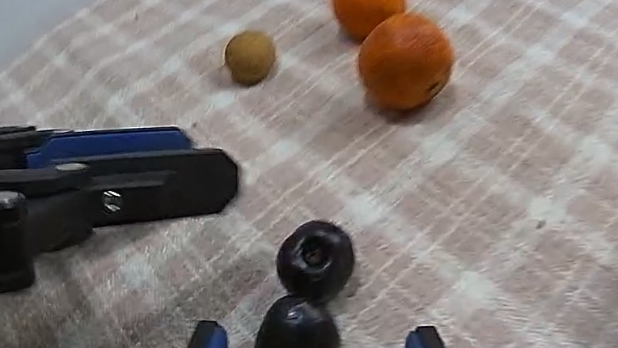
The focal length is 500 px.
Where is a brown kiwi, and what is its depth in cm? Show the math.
Pixel: (250, 57)
Edge pixels: (228, 72), (273, 41)
Apparent span = sqrt((273 - 228)^2 + (72 - 41)^2) = 55 px
True span ≈ 2.6 cm
Distance from the camera = focal length * true span / apparent span = 500 * 2.6 / 55 = 23.6 cm
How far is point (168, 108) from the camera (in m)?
0.23
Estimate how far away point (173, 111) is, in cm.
23.3
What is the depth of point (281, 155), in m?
0.20
